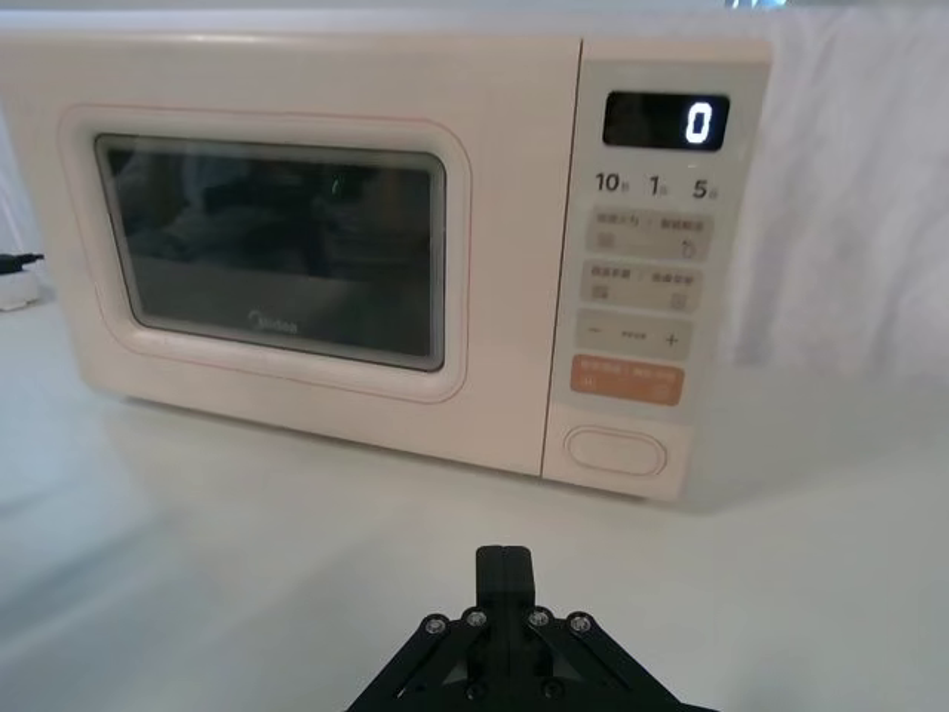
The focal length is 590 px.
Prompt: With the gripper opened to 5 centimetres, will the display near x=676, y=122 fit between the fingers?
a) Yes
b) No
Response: a

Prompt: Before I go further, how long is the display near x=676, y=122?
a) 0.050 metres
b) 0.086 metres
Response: a

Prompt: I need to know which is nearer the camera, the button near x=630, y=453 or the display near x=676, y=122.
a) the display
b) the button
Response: a

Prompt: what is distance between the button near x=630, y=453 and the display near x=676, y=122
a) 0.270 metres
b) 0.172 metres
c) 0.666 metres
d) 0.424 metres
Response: b

